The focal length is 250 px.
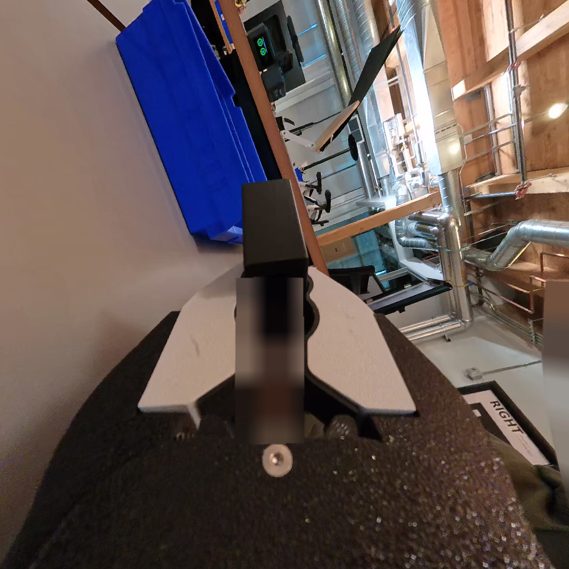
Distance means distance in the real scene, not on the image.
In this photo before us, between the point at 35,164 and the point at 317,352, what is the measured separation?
0.720 feet

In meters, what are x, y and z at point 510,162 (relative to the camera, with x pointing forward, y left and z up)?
(3.260, -2.852, 1.539)

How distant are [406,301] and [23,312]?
0.910 m

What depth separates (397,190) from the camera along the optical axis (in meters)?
4.927

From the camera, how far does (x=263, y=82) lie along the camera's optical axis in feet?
2.101

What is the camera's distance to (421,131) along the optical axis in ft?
10.932

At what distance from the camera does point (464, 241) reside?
3660 millimetres

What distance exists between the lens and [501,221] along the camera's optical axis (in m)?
3.676

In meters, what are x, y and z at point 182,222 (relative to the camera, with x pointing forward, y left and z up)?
(0.329, 0.135, 0.081)

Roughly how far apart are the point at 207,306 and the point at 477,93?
15.617 feet

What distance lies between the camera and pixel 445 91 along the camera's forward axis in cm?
297.7

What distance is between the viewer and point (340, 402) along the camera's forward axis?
0.212 feet

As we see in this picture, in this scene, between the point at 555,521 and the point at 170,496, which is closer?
the point at 170,496

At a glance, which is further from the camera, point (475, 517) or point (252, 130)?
point (252, 130)

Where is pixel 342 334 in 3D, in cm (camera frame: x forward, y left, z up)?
(8.3, -1.9, -1.7)

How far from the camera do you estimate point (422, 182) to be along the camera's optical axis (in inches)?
153.34

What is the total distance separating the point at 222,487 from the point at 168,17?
0.452m

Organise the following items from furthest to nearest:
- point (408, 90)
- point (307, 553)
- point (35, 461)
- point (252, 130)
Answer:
point (408, 90)
point (252, 130)
point (35, 461)
point (307, 553)

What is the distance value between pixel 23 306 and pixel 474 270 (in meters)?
4.761

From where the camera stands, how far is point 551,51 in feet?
7.939

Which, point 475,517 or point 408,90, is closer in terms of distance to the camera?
point 475,517

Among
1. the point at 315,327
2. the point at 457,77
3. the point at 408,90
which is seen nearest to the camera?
the point at 315,327

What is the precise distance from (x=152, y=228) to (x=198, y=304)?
0.208 metres
